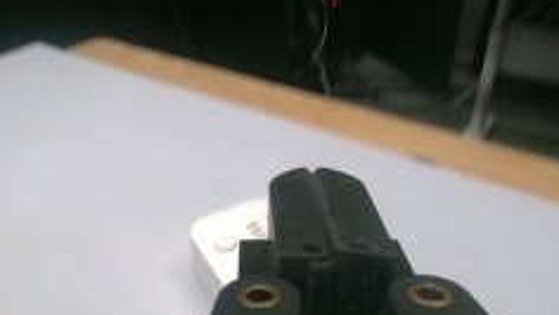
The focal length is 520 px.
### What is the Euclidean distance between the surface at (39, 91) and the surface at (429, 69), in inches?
74.9 inches.

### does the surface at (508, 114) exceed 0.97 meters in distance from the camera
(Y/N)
Y.

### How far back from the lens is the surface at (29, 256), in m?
0.351 meters.

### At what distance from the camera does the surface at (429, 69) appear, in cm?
223.1 centimeters.

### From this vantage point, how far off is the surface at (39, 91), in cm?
59.1 centimeters.

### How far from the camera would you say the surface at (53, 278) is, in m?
0.334 meters.

